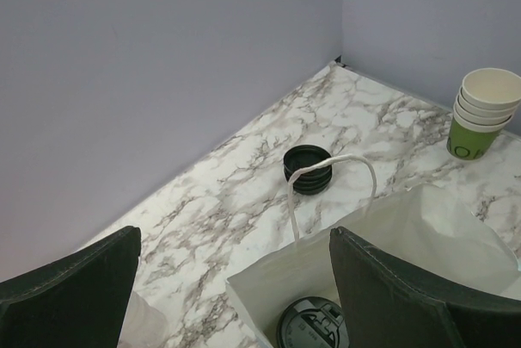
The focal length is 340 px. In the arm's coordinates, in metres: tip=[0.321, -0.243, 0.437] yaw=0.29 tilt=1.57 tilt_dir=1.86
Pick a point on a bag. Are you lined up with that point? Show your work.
Bag: pixel (422, 226)
Going straight down, the gripper lands: below the image
Error right in the image ≈ 0.155 m
Error up in the image ≈ 0.113 m
Image right, in the arm's axes = (cos(yaw), sin(yaw)) = (cos(0.29), sin(0.29)) = (0.958, 0.286)
Image up, in the arm's axes = (-sin(yaw), cos(yaw)) = (-0.286, 0.958)
Move = error right × image right + error up × image up = 0.155 × (0.958, 0.286) + 0.113 × (-0.286, 0.958) = (0.116, 0.153) m
Goal = tip + move = (0.321, -0.243) + (0.116, 0.153) = (0.437, -0.090) m
Distance to move = √(0.116² + 0.153²) = 0.192 m
Lined up (within 0.02 m)? 0.192 ≥ 0.02, so no
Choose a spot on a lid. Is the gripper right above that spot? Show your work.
Lid: pixel (311, 332)
Going straight down, the gripper lands: below the image
Error right in the image ≈ 0.030 m
Error up in the image ≈ 0.042 m
Image right, in the arm's axes = (cos(yaw), sin(yaw)) = (cos(0.29), sin(0.29)) = (0.958, 0.286)
Image up, in the arm's axes = (-sin(yaw), cos(yaw)) = (-0.286, 0.958)
Move = error right × image right + error up × image up = 0.030 × (0.958, 0.286) + 0.042 × (-0.286, 0.958) = (0.017, 0.049) m
Goal = tip + move = (0.321, -0.243) + (0.017, 0.049) = (0.338, -0.194) m
Distance to move = √(0.017² + 0.049²) = 0.052 m
Lined up (within 0.02 m)? 0.052 ≥ 0.02, so no
